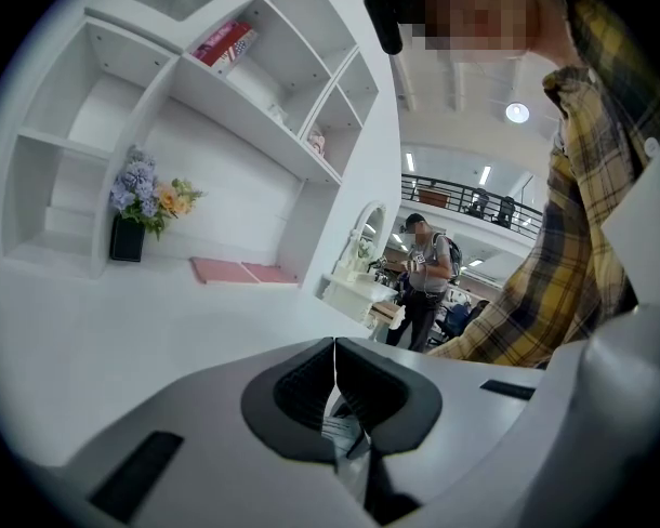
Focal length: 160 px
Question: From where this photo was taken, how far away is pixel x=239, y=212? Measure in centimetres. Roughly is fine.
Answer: 61 cm, roughly.

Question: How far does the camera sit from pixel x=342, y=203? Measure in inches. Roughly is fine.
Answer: Its depth is about 44 in.

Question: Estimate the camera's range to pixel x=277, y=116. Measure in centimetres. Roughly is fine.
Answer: I'd say 38 cm.

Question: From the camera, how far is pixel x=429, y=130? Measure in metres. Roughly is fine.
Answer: Approximately 3.47 m.

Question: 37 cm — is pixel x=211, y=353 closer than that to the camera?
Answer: yes

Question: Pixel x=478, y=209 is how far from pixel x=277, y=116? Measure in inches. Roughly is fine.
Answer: I'd say 193 in.

